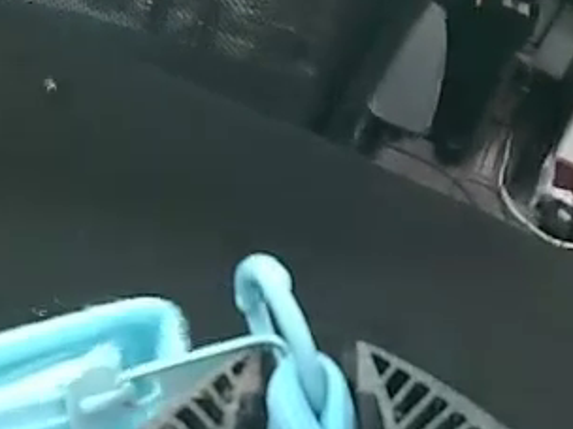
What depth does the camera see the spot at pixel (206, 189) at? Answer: 0.464 m
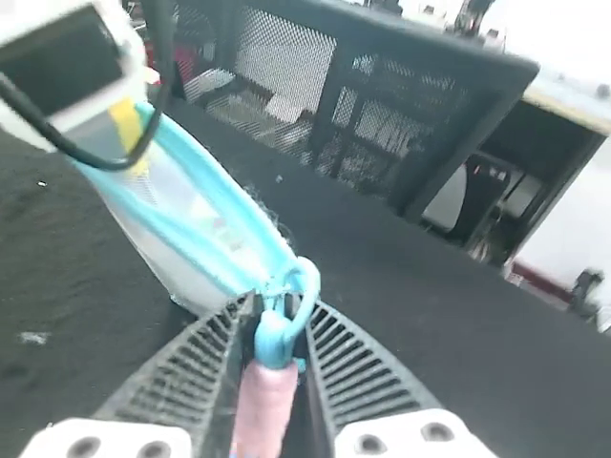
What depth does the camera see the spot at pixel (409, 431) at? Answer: 0.076 m
